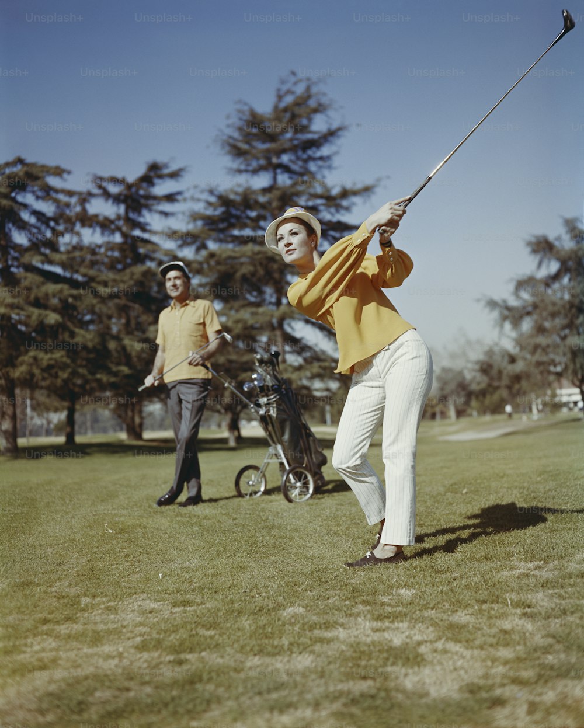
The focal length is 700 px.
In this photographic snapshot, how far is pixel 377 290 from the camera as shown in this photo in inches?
158

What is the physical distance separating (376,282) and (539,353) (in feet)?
82.2

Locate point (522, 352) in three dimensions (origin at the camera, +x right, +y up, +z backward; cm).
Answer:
(921, 44, -2803)

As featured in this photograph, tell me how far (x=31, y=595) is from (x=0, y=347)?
631 inches

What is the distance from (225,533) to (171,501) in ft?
5.78

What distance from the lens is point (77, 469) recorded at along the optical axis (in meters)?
12.8

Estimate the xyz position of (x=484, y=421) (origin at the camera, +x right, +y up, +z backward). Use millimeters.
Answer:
(12307, -3698, -44938)

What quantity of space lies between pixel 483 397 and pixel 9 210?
138 ft

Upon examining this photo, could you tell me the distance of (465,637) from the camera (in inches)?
101

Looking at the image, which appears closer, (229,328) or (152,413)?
(229,328)

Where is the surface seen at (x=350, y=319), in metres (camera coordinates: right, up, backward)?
(0.32, 0.25, -3.89)

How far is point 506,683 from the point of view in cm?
212

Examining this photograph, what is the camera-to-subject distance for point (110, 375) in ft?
68.3

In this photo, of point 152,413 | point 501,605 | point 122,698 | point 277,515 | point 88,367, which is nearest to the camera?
point 122,698

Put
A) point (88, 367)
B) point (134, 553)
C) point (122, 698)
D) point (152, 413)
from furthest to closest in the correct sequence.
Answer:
point (152, 413), point (88, 367), point (134, 553), point (122, 698)

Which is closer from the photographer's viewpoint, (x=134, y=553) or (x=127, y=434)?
(x=134, y=553)

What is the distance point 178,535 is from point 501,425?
29849 millimetres

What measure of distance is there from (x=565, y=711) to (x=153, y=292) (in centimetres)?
2432

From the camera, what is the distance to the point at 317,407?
2703 centimetres

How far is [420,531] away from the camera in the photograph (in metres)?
4.86

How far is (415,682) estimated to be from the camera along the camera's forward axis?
2.16 meters

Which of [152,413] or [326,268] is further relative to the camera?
[152,413]

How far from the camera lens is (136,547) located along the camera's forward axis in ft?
15.2
